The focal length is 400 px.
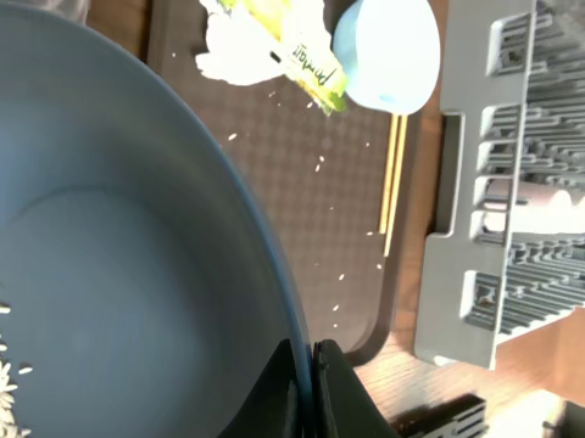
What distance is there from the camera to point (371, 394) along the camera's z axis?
1.541 feet

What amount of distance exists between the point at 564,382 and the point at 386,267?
2.105 feet

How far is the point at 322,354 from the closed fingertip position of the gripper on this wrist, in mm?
16

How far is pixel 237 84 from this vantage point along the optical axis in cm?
30.7

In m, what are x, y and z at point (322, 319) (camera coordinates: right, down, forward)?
(0.031, 0.103, 0.404)

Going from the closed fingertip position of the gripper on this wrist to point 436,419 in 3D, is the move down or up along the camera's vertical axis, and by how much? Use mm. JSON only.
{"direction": "down", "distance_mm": 254}

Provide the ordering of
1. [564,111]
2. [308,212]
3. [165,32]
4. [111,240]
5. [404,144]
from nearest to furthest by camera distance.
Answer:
1. [111,240]
2. [165,32]
3. [308,212]
4. [404,144]
5. [564,111]

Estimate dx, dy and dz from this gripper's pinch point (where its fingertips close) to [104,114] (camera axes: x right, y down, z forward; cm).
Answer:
(-5.9, -6.6, 2.7)

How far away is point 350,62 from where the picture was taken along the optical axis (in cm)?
34.1

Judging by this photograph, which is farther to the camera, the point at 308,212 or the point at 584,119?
the point at 584,119

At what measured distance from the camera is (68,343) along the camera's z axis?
0.14 meters

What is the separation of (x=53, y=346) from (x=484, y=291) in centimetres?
43.6

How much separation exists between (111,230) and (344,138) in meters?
0.29

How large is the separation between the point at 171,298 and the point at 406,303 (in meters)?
0.41

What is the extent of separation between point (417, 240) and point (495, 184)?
11.1cm

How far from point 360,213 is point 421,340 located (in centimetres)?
20.6

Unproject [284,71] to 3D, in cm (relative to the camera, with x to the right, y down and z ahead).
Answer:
(-0.6, -11.6, 31.1)

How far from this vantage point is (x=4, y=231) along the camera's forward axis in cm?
15.1

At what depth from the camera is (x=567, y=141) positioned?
2.061 feet

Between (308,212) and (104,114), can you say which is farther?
(308,212)

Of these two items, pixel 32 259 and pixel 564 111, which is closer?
pixel 32 259

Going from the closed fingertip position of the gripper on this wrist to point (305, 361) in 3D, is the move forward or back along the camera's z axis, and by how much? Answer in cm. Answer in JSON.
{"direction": "back", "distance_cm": 1.9}

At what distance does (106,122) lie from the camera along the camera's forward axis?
123 mm

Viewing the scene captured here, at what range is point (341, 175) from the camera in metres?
0.40

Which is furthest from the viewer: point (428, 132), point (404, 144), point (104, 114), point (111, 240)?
point (428, 132)

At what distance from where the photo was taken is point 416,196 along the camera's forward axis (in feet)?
1.57

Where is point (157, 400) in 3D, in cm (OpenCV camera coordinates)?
(-4.6, 6.3, 13.7)
